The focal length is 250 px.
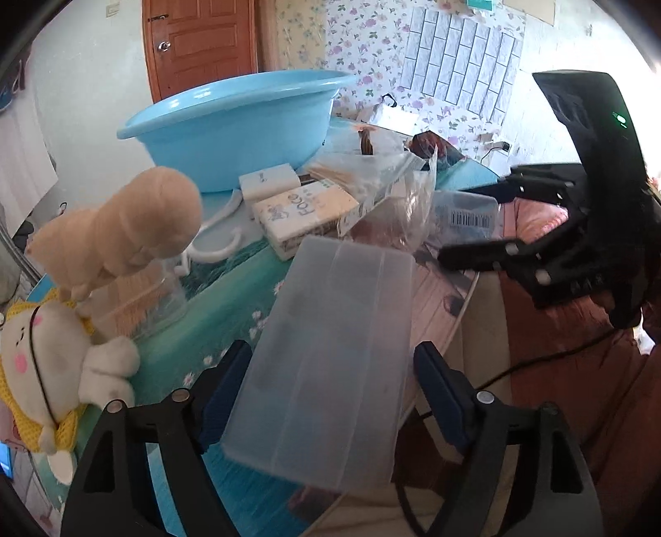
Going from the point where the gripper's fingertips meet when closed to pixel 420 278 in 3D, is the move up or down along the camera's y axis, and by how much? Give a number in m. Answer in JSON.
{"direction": "up", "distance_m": 0.034}

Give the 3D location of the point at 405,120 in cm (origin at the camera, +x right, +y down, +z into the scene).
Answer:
(41.8, -88.0, 119.6)

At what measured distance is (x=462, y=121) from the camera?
45.33 inches

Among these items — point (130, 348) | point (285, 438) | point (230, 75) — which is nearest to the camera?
point (285, 438)

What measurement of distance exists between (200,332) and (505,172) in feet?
5.516

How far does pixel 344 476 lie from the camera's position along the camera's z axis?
0.077m

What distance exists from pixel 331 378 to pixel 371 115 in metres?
1.509

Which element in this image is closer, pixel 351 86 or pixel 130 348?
pixel 130 348

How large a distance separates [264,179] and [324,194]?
0.187 ft

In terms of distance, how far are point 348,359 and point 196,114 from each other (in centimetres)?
18.1

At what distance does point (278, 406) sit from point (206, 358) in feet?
0.208

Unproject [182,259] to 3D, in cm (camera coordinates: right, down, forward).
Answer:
(-10.5, -1.2, 15.7)

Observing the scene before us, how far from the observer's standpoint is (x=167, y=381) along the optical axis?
11.8 centimetres

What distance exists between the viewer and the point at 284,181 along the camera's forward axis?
0.199 meters

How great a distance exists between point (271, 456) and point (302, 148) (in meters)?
0.244

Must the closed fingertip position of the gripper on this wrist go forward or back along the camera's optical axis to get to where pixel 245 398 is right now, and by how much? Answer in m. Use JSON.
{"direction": "back", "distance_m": 0.037}

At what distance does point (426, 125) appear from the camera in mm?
1296

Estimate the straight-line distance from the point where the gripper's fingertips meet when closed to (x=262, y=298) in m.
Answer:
0.056

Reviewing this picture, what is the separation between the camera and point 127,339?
0.115m

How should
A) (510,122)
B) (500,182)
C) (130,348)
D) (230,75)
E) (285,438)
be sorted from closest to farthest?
(285,438) < (130,348) < (500,182) < (510,122) < (230,75)

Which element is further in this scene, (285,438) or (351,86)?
(351,86)

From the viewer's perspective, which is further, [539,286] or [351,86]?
[351,86]

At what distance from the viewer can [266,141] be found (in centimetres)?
18.5

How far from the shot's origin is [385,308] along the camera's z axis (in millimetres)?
123

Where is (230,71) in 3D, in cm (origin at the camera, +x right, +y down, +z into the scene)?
(-73.0, -148.4, 127.7)

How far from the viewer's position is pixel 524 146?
39.70 inches

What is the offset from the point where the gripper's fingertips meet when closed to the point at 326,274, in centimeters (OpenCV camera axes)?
(-0.2, -3.6, 0.6)
